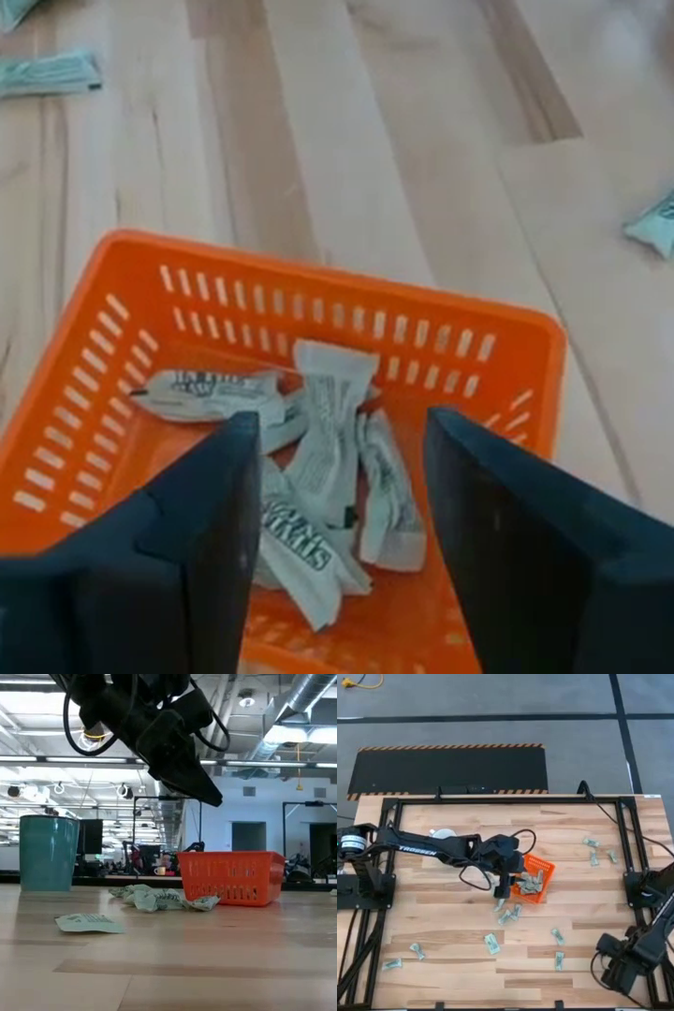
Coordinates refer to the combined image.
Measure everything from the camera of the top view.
* **the orange bin located at (246, 361) L/R:** Left
